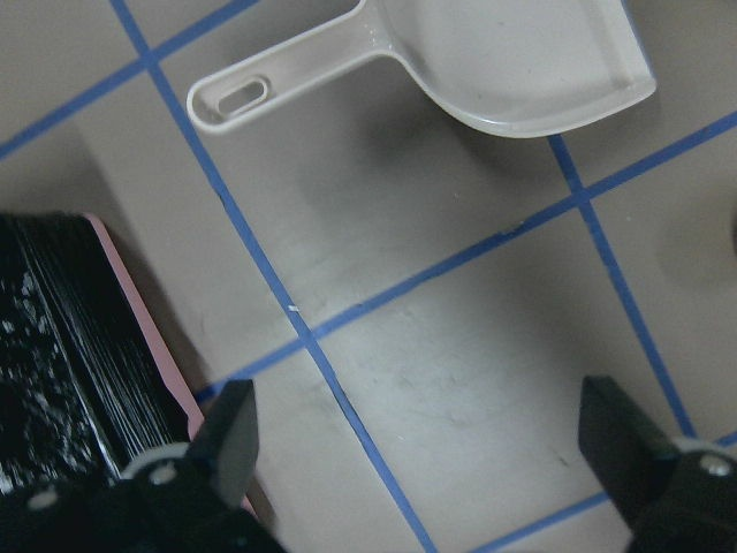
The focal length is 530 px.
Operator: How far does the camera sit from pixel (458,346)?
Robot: About 42.4 cm.
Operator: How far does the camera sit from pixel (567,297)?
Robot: About 41.9 cm.
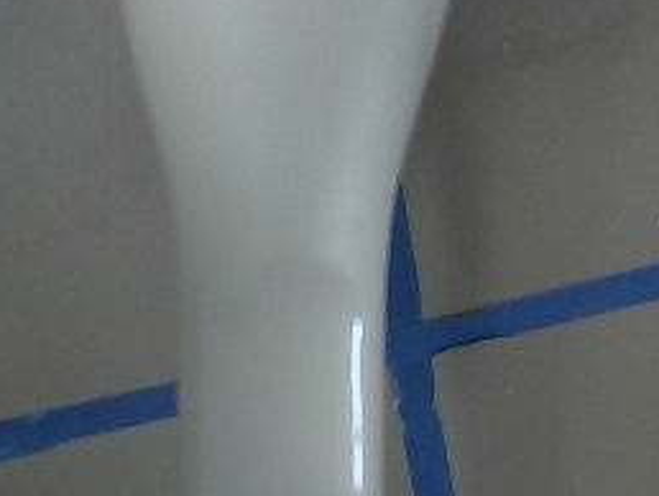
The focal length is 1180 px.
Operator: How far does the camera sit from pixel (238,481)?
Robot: About 13.6 cm.
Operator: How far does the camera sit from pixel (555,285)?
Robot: About 27.7 cm.
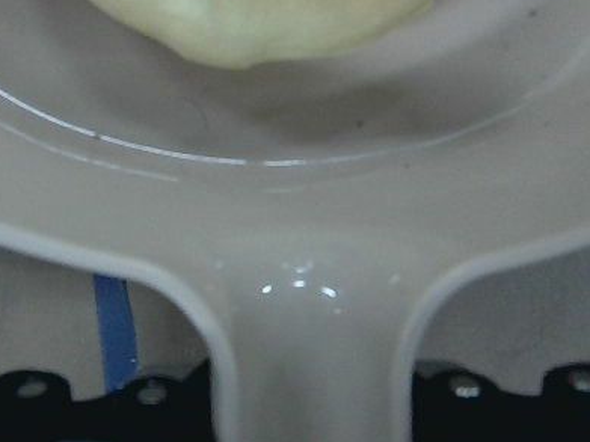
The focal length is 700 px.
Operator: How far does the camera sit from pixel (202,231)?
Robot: About 14.0 cm.
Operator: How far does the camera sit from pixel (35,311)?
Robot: About 17.9 cm.
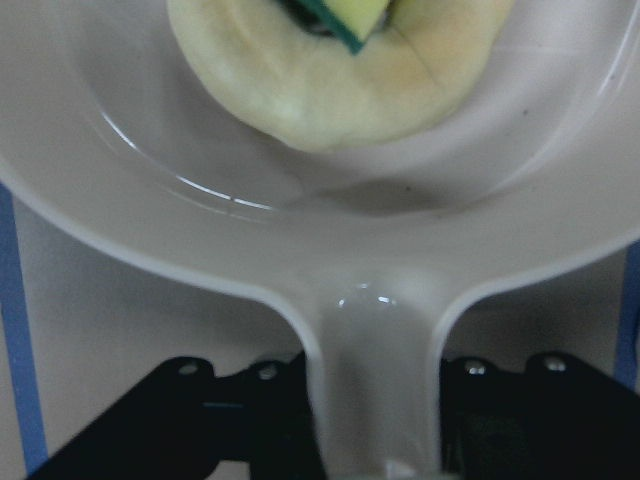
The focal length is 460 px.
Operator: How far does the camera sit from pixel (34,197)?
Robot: About 12.3 cm.
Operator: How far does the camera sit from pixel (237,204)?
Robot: About 15.4 cm.
